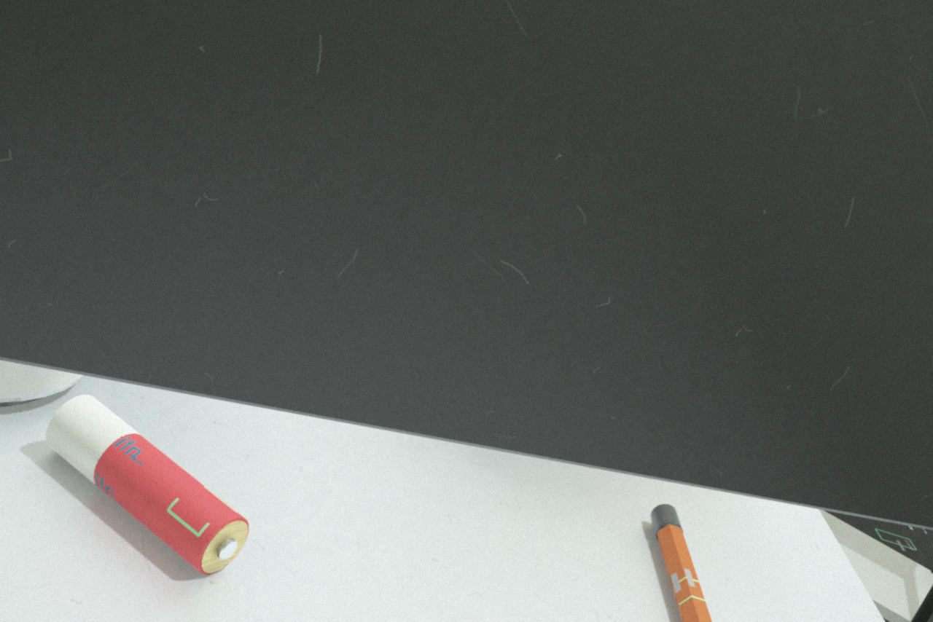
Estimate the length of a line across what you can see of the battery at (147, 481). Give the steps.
Real size ≈ 1.4 cm
Edges: (125, 509), (167, 456)
Apparent size = sqrt((167 - 125)^2 + (509 - 456)^2) = 68 px
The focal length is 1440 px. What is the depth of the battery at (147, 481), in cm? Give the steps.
Depth = focal length * real size / apparent size = 1440 * 1.4 / 68 = 29.6 cm
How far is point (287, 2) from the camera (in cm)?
17.4
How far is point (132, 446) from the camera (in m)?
0.308
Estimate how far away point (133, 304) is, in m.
0.186
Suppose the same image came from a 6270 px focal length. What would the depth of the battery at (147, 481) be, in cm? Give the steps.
Depth = focal length * real size / apparent size = 6270 * 1.4 / 68 = 129.1 cm
